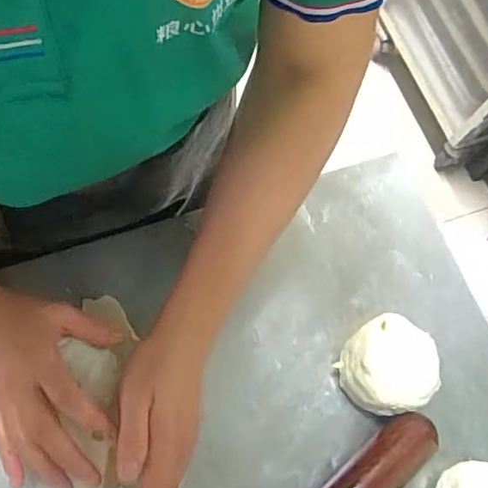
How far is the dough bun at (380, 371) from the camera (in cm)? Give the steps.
Edges: (332, 368), (440, 368)
Actual span ≈ 9.0 cm
Span in the image = 440 - 332 = 108 px
Focal length ≈ 540 px
Depth = focal length * actual span / span in the image = 540 * 9.0 / 108 = 45.0 cm
